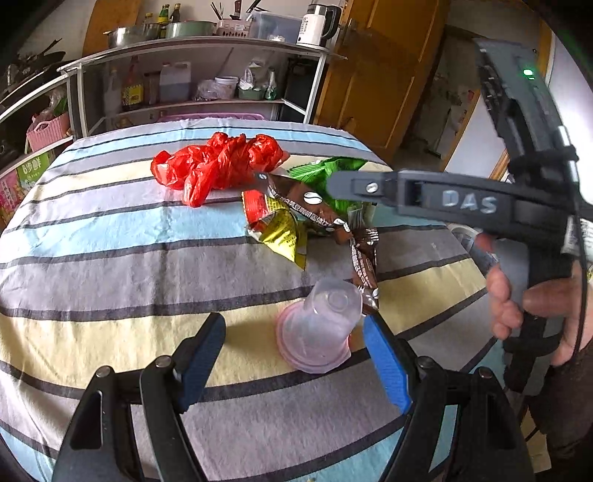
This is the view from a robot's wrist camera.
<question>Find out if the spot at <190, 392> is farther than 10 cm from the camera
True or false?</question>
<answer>false</answer>
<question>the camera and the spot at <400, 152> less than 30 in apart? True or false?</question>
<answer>false</answer>
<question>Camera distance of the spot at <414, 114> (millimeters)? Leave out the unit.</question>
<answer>2241</answer>
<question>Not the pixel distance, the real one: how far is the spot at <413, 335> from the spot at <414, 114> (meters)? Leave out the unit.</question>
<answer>3.179</answer>
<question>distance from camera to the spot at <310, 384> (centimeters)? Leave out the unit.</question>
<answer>10.9</answer>
